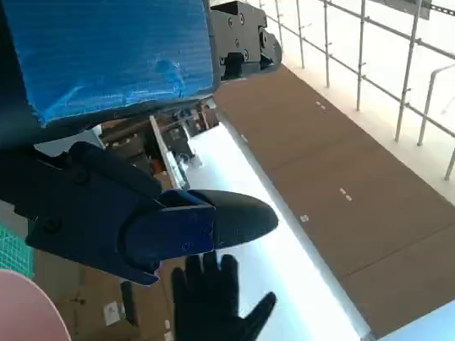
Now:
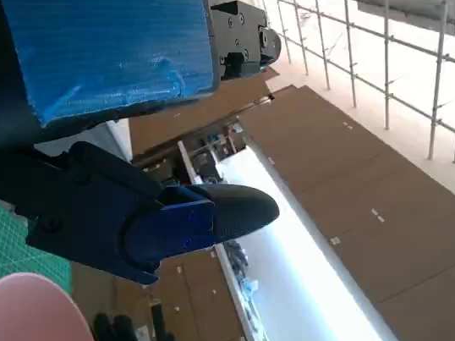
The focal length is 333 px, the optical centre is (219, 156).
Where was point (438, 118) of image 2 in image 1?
[406, 101]
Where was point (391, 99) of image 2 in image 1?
[363, 81]
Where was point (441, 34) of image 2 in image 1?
[416, 17]
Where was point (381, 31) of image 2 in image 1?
[358, 11]
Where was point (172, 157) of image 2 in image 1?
[144, 132]
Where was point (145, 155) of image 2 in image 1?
[115, 129]
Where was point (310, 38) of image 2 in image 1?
[287, 15]
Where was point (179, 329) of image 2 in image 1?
[149, 305]
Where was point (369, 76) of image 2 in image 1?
[343, 56]
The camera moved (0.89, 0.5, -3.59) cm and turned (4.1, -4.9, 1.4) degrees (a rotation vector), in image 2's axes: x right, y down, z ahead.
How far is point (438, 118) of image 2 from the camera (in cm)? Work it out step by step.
Match in image 1: (406, 101)
Lens distortion: small
Corrected for the turn = (406, 101) rotated by (-4.1, 4.9, -1.4) degrees = (442, 118)
Parallax in x = 442 - 438 = 4 px, too small to triangulate
Depth ≈ 274.3 cm
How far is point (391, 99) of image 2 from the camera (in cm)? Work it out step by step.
Match in image 1: (363, 81)
Lens distortion: small
Corrected for the turn = (363, 81) rotated by (-4.1, 4.9, -1.4) degrees = (394, 99)
Parallax in x = 394 - 391 = 3 px, too small to triangulate
Depth ≈ 319.7 cm
